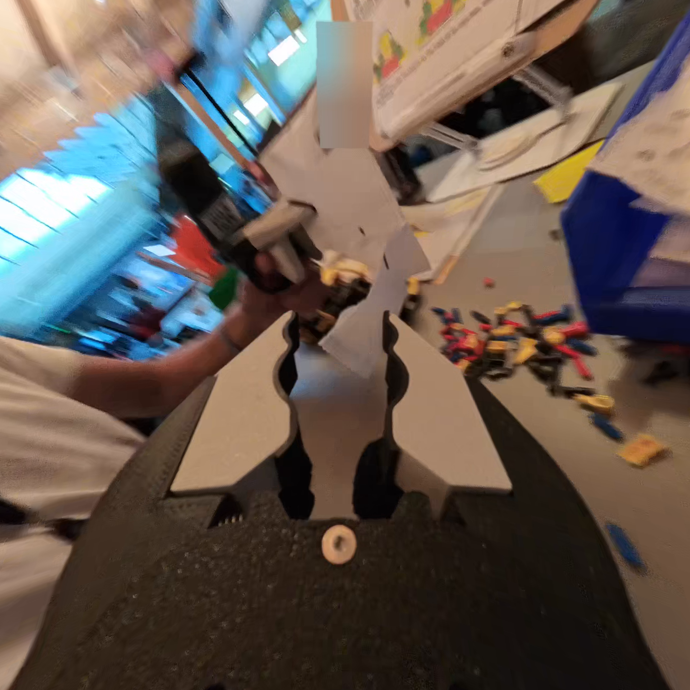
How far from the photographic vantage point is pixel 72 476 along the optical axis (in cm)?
30.3

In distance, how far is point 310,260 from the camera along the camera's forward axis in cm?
28.6

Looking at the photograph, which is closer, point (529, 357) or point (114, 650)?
point (114, 650)

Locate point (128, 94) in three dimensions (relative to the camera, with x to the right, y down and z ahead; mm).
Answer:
(-3184, -3675, 4250)

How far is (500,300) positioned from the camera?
27.0 cm

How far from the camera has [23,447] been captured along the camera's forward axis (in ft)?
0.929

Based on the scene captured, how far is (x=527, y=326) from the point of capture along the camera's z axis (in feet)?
0.762

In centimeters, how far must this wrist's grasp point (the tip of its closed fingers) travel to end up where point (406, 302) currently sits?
21.4

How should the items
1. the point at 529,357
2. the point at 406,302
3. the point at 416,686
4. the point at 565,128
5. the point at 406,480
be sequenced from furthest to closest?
the point at 565,128 → the point at 406,302 → the point at 529,357 → the point at 406,480 → the point at 416,686

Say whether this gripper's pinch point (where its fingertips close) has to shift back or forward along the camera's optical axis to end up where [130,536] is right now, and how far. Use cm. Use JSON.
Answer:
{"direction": "back", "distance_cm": 9.8}

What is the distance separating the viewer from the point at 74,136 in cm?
403.8

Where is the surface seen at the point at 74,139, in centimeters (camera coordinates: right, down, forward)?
(-382.9, -291.7, 410.5)

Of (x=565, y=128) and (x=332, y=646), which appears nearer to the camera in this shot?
(x=332, y=646)

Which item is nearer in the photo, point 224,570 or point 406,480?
point 224,570

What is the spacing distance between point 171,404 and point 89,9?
5.855m

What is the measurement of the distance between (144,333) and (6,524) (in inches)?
131.41

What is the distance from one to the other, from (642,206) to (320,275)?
239 millimetres

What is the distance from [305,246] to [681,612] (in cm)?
29.8

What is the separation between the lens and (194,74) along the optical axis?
99.40 inches

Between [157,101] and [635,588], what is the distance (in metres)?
7.115

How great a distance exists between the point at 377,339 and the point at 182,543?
0.445ft

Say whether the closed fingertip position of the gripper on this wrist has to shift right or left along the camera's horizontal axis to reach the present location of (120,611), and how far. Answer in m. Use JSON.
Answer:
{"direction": "left", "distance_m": 0.032}

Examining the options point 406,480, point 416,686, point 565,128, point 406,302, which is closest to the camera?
point 416,686

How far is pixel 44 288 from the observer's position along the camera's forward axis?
4.679 m

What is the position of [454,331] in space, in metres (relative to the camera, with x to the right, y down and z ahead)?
(0.106, -0.013, 0.280)

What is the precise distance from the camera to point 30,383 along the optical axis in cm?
33.8

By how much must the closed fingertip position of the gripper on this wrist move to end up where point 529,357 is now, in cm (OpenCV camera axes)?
(13.8, 2.4, 6.3)
